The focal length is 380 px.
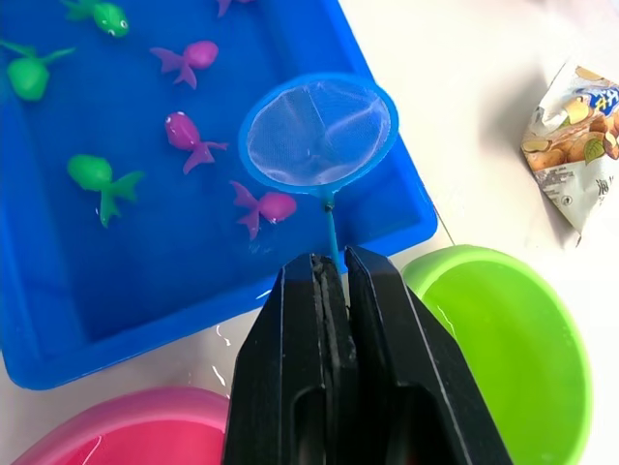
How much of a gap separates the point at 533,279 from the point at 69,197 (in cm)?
25.2

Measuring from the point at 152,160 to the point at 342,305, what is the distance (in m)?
0.20

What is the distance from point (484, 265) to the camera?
7.73 inches

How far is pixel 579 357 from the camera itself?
185mm

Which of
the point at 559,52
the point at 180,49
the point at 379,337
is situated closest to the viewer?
the point at 379,337

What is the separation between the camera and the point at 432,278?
17.4 centimetres

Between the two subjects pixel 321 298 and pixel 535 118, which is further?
pixel 535 118

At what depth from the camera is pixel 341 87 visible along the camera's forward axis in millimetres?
178

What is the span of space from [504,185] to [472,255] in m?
0.17

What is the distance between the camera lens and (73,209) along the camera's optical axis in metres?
0.21

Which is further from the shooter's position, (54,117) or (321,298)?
(54,117)

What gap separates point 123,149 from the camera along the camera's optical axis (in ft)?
0.74

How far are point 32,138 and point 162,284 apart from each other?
111mm

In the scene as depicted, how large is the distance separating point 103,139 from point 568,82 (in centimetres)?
35.4

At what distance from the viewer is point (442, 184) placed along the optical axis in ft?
1.00

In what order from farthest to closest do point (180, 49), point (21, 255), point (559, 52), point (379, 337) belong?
point (559, 52), point (180, 49), point (21, 255), point (379, 337)

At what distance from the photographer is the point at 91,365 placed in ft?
0.49

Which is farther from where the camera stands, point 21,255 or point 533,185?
point 533,185

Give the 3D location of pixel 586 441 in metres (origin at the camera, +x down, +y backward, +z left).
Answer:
(0.097, -0.172, -0.127)

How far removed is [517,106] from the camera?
1.148 feet

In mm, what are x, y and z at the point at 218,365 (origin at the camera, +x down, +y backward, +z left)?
(77, -214, 52)

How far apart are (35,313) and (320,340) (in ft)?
0.49

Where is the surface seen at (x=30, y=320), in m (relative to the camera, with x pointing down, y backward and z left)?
(0.036, -0.149, 0.112)
